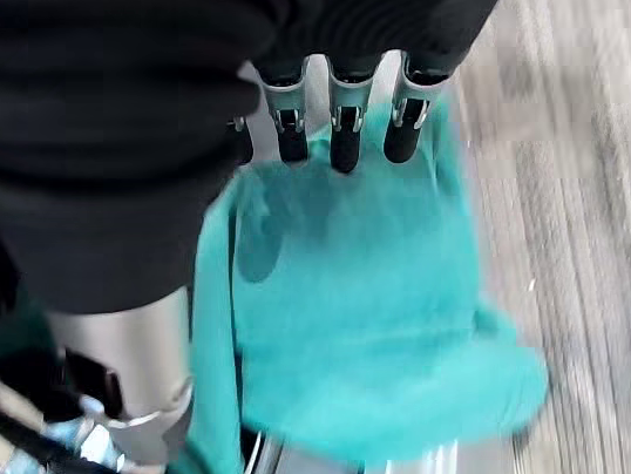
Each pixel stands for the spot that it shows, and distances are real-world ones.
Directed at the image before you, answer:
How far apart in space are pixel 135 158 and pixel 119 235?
1.4 cm

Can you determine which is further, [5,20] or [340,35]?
[340,35]

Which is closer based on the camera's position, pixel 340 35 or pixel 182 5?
pixel 182 5

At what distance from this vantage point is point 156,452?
87mm

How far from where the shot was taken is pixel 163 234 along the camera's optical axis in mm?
62

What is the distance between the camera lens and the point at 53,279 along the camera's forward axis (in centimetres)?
6.0

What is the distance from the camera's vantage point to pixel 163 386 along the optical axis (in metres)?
0.079

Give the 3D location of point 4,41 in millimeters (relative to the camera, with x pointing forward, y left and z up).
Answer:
(39, 33, 20)

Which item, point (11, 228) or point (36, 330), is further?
point (36, 330)

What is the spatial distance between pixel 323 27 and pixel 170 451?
0.335 ft

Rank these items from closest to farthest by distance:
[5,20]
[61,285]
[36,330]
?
[5,20] < [61,285] < [36,330]

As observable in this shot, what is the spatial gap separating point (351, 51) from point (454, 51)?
25mm

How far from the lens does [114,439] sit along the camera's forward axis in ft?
0.270

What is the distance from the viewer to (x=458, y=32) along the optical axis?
81 mm

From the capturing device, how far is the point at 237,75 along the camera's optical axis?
0.194ft

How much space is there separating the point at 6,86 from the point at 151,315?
44 mm

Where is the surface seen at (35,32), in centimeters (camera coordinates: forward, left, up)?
(3.9, 2.9, 2.1)

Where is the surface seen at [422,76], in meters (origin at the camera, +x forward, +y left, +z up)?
(0.110, -0.031, 0.046)

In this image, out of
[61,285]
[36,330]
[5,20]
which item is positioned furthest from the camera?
[36,330]

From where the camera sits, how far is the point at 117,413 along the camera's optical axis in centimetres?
7.7

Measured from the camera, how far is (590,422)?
335mm

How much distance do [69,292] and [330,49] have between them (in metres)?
0.069
